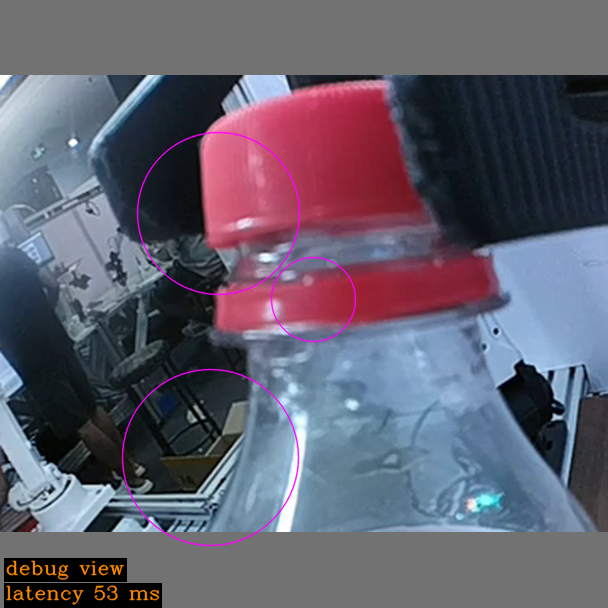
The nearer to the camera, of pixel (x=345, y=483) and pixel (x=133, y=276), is pixel (x=345, y=483).
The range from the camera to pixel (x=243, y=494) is 67 mm.
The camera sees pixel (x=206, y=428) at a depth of 2878 mm.
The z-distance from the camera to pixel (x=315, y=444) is 60 mm.
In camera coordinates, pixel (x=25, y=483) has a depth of 904 mm.
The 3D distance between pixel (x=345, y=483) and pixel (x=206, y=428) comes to 2931 mm.
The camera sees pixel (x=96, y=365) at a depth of 3458 mm.
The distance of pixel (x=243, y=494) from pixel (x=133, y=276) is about 3884 mm.
